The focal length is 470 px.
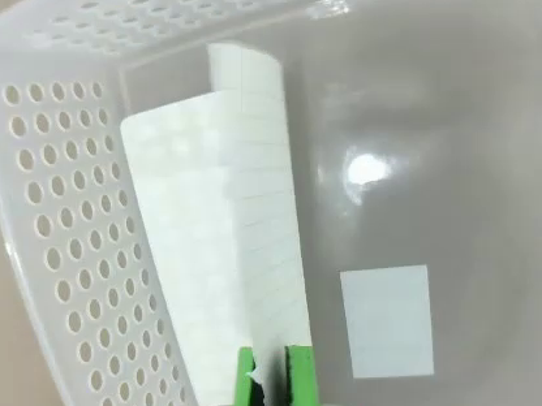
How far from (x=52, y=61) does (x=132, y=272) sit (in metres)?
0.09

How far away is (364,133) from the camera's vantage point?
17.5 centimetres

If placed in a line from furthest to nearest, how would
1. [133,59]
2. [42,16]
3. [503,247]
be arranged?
[133,59] → [503,247] → [42,16]

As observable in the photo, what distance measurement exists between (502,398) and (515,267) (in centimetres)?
6.2

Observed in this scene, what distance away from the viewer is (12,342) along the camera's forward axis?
0.25 metres

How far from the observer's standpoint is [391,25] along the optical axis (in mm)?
166

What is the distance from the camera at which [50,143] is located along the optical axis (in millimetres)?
158

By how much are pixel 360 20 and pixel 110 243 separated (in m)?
0.13

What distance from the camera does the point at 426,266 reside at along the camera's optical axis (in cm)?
17.8

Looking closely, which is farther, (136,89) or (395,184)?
(136,89)

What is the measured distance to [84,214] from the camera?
17.0 centimetres

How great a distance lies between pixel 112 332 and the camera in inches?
6.82

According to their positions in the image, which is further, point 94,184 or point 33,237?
point 94,184

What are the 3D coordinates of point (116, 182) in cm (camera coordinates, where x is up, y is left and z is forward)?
(0.9, 6.5, 19.3)

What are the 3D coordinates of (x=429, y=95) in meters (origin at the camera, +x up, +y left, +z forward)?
(0.041, -0.058, 0.167)

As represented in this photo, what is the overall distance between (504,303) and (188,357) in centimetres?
14.5

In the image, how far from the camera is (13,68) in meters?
0.14

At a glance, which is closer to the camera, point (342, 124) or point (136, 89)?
point (342, 124)

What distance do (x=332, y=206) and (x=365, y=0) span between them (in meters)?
0.08

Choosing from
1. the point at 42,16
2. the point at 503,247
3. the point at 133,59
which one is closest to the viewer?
the point at 42,16

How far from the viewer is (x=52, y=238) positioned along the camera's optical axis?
153 millimetres

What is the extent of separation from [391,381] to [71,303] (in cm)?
13.5

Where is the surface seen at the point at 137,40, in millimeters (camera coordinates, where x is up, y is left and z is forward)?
(65, 53, 176)
